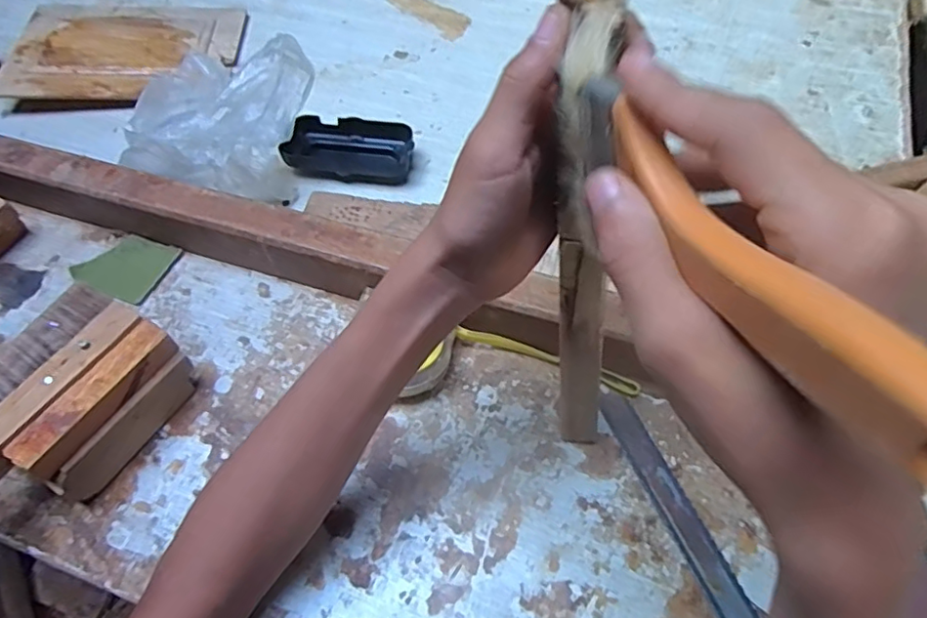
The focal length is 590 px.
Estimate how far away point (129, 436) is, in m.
0.38
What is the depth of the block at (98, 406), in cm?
35.9
